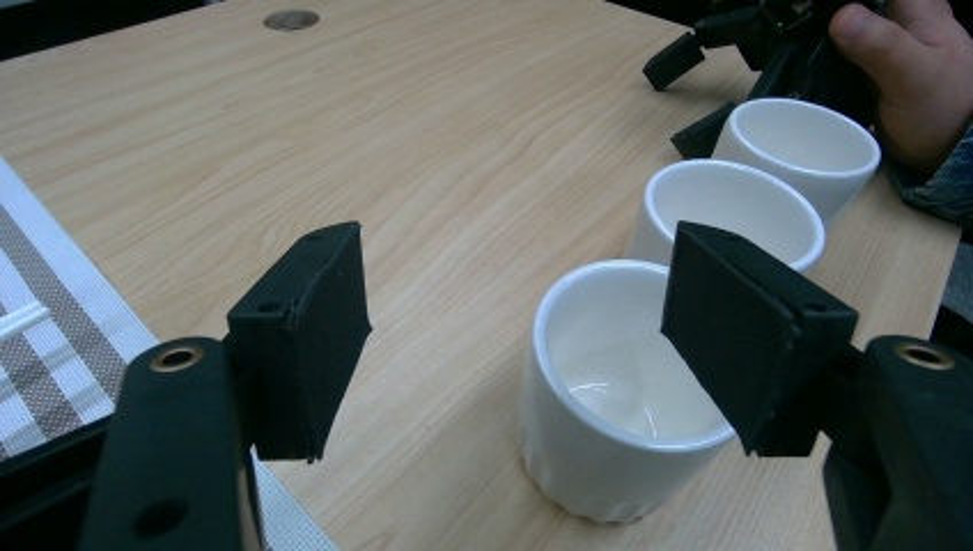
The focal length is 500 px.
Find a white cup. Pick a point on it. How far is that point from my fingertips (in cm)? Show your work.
Where the fingertips would meet: at (508, 254), depth: about 10.8 cm
White cup: at (785, 136), depth: about 24.0 cm
Forward = object depth - fingertip depth = 24.0 - 10.8 = 13.2 cm
Right of the fingertips: about 14.1 cm
Down from the fingertips: about -6.3 cm
Straight-line distance = sqrt(forward^2 + right^2 + down^2) = sqrt(13.2^2 + 14.1^2 + (-6.3)^2) = 20.3 cm
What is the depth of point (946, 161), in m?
0.266
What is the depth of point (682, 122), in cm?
35.3
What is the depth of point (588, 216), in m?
0.280
